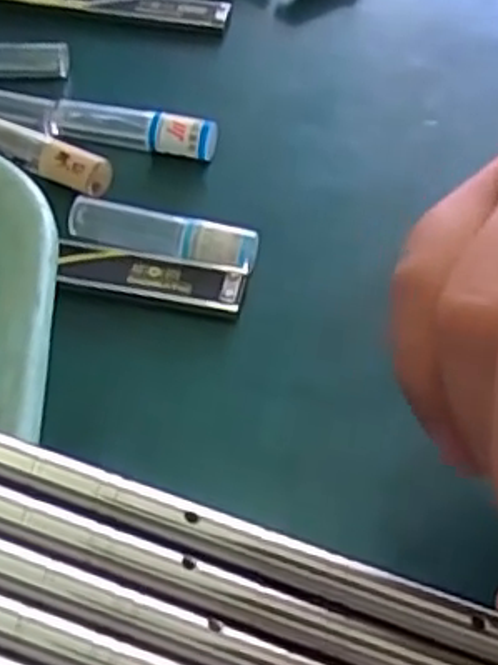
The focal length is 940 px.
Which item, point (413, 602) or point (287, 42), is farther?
point (287, 42)

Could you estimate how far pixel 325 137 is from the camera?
32.5 cm

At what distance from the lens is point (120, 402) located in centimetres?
27.4

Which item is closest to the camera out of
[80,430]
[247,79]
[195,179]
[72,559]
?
[72,559]

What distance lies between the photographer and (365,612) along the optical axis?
0.156m

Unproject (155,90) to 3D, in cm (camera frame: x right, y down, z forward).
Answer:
(-3.5, -9.1, 34.9)

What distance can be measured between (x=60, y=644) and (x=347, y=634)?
4.5 centimetres

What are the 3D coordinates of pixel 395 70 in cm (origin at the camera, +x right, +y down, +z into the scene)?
(5.4, -9.7, 34.8)

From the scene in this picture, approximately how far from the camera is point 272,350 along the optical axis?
0.280 meters

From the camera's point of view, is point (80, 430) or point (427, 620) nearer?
point (427, 620)

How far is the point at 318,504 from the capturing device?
10.83 inches

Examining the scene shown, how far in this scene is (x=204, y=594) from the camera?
150mm

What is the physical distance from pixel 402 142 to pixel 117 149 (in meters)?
0.098

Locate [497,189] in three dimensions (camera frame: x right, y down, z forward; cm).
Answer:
(4.4, -2.5, 16.9)

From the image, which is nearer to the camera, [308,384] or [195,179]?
[308,384]

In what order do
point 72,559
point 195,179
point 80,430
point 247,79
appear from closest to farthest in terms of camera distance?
point 72,559, point 80,430, point 195,179, point 247,79

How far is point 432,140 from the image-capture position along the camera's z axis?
323mm

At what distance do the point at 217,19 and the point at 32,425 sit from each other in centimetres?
23.9

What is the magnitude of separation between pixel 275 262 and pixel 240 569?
147 millimetres

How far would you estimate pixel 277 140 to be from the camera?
0.327 metres

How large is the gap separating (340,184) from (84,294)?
9.4 centimetres

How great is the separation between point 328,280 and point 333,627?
0.150 m

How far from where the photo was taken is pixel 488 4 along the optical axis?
14.74 inches
